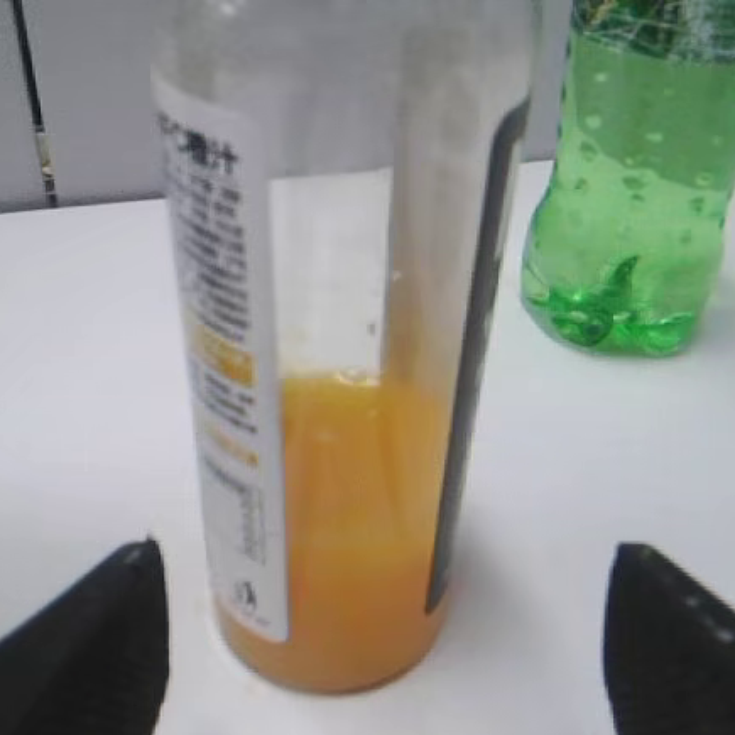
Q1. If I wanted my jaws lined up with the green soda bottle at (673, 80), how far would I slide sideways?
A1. It comes to 7.4 centimetres right.

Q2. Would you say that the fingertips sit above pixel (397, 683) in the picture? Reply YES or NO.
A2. YES.

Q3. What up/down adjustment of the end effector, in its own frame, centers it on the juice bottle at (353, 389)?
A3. Move 2.9 centimetres up.

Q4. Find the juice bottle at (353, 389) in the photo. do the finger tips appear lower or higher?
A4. The finger tips are lower in the photo.

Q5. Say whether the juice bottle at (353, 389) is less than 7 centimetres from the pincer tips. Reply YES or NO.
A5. YES

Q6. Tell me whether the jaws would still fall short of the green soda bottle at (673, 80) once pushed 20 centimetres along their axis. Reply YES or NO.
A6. NO

